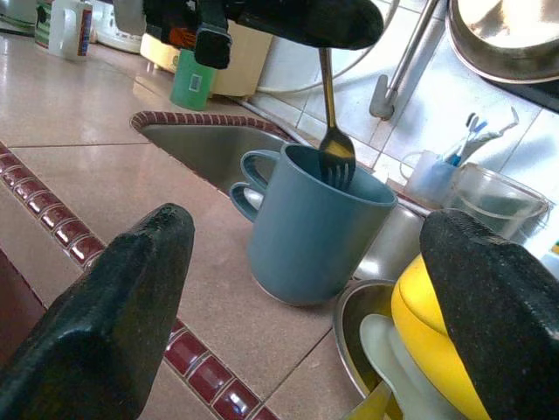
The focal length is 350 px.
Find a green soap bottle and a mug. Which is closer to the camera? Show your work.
Green soap bottle: pixel (195, 78), depth ≈ 57.4 cm
Mug: pixel (315, 229), depth ≈ 21.8 cm
Compare the depths: 21.8 < 57.4
Closer: mug
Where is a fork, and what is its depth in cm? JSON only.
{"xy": [336, 159], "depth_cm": 26.7}
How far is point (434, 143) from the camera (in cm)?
63.6
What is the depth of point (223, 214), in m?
0.331
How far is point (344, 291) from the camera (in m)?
0.237
